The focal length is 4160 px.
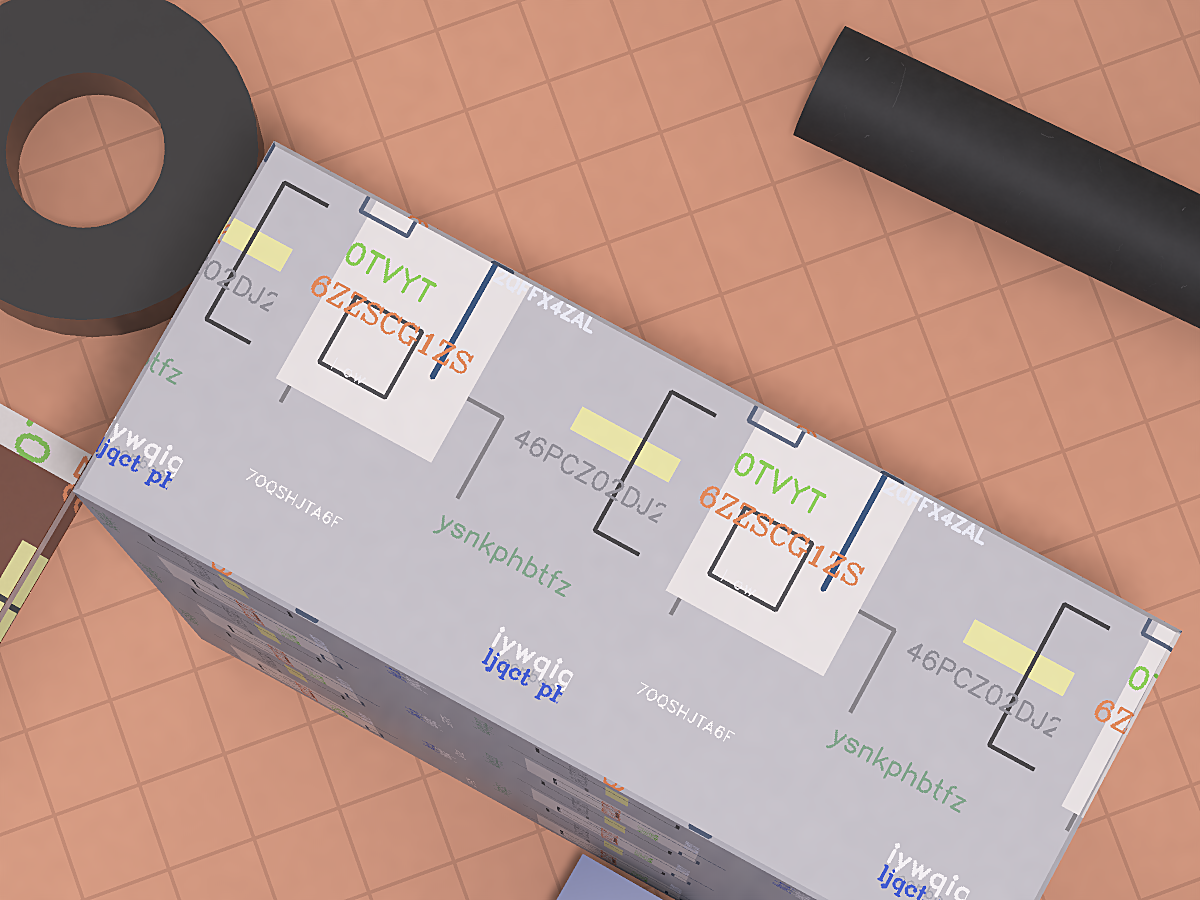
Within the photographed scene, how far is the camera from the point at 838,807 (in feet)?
2.053

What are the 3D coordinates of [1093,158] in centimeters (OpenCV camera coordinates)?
(9.9, -5.8, 83.2)

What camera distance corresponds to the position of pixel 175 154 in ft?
2.744

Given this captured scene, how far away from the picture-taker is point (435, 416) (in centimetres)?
63.5

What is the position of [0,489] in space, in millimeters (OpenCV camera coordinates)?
(-119, 8, 826)

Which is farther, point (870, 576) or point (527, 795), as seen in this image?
point (527, 795)

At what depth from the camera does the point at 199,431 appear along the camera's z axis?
63.4 centimetres

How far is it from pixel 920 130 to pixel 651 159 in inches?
2.33

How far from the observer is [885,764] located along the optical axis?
0.627 m

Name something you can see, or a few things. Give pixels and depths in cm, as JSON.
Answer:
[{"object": "box", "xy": [604, 573], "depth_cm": 63.1}]

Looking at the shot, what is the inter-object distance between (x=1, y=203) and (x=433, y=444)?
0.745ft

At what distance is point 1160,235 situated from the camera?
0.828 meters

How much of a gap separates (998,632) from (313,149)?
271 millimetres

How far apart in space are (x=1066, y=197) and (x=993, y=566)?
0.211m

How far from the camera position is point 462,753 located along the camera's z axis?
2.440ft

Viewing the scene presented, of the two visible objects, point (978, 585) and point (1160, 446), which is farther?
point (1160, 446)

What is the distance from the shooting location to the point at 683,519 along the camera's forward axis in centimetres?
63.2

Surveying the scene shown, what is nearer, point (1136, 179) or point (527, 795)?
point (527, 795)
